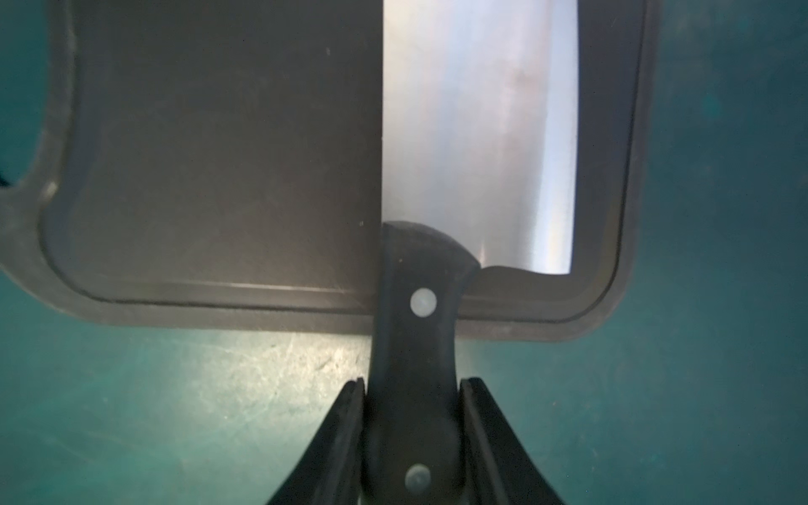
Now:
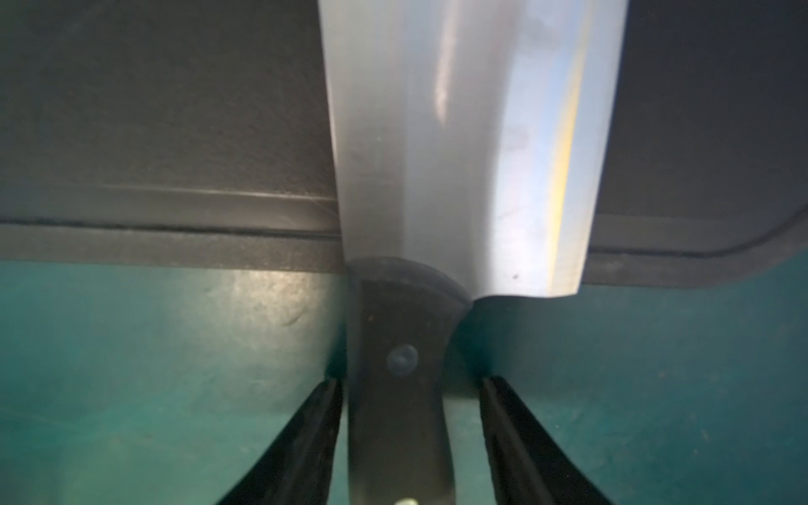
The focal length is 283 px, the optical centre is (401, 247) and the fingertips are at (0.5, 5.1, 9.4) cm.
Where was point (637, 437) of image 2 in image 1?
[549, 456]
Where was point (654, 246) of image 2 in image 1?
[527, 317]
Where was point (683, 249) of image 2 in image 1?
[544, 318]
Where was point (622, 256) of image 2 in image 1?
[511, 323]
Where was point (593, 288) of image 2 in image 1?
[498, 342]
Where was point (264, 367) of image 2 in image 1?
[299, 400]
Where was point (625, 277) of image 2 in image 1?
[515, 335]
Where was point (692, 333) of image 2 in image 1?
[564, 373]
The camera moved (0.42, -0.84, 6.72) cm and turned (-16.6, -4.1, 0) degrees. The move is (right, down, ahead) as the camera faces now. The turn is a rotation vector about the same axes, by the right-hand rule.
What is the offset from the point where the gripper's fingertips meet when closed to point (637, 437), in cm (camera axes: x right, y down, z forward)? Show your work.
In image 1: (549, 456)
Lens distortion: small
Corrected for the turn = (549, 456) rotated by (16.6, 4.1, 0) degrees = (551, 354)
Disparity in x = 551 − 637 = -86 px
Pixels from centre = 551 − 401 = 150 px
Depth = (focal length × move right − pixels from centre × move ahead) ÷ disparity = (283 × 0.42 − 150 × 6.72) ÷ (-86) = (118.86 − 1008) ÷ (-86) = -889.14 ÷ (-86) = 10.3 cm
Right of the camera ≈ 8.6 cm
Down from the camera ≈ 6.5 cm
Offset = (right, down, depth) − fingertips = (8.6, 6.5, 10.3) − (0.5, 5.1, 9.4) = (8.1, 1.4, 0.9) cm
Between the fingers? no
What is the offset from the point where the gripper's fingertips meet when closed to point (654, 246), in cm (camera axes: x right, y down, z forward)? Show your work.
In image 1: (527, 317)
Lens distortion: small
Corrected for the turn = (527, 317) rotated by (16.6, 4.1, 0) degrees = (548, 235)
Disparity in x = 548 − 654 = -106 px
Pixels from centre = 548 − 401 = 147 px
Depth = (focal length × move right − pixels from centre × move ahead) ÷ disparity = (283 × 0.42 − 147 × 6.72) ÷ (-106) = (118.86 − 987.84) ÷ (-106) = -868.98 ÷ (-106) = 8.2 cm
Right of the camera = (x − centre x) × depth ÷ focal length = (654 − 401) × 8.2 ÷ 283 = 7.3 cm
Down from the camera = (y − centre y) × depth ÷ focal length = (246 − 247) × 8.2 ÷ 283 = 0.0 cm
Offset = (right, down, depth) − fingertips = (7.3, 0.0, 8.2) − (0.5, 5.1, 9.4) = (6.8, -5.1, -1.2) cm
Between the fingers? no
